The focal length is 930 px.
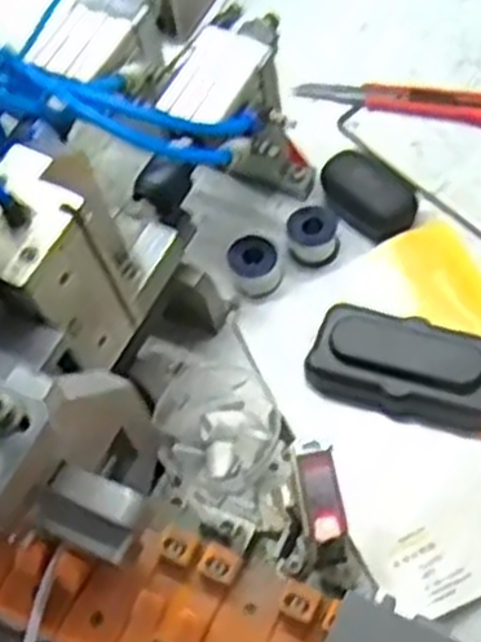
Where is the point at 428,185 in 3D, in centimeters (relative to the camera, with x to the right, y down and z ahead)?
(11.7, -8.4, 58.0)

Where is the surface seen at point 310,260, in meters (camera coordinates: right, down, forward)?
(0.042, -0.035, 0.557)

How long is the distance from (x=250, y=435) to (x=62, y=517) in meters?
0.167

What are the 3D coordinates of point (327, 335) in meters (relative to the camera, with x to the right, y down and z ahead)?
(0.048, 0.008, 0.506)

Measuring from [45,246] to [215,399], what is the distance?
0.193 metres

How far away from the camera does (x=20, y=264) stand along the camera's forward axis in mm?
358

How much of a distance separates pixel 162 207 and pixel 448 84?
9.48 inches

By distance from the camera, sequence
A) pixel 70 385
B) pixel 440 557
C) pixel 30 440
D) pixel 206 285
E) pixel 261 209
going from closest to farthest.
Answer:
pixel 30 440
pixel 70 385
pixel 440 557
pixel 206 285
pixel 261 209

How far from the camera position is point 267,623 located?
0.337 meters

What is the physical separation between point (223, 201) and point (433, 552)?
0.838 ft

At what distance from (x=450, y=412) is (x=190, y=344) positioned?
0.156 m

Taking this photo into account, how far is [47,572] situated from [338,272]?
0.859 ft

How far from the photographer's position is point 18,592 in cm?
35.7

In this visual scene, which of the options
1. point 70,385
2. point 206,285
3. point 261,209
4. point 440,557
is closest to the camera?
point 70,385

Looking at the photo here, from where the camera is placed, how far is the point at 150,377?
495mm

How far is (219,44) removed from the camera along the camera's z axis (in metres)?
0.514

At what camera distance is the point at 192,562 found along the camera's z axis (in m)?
0.347

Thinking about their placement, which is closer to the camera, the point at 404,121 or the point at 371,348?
the point at 371,348

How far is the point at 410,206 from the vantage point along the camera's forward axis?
54.8 cm

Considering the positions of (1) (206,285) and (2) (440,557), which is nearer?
(2) (440,557)

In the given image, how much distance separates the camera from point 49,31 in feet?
1.774

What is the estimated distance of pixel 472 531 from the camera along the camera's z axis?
1.519 feet

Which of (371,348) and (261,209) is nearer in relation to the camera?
(371,348)
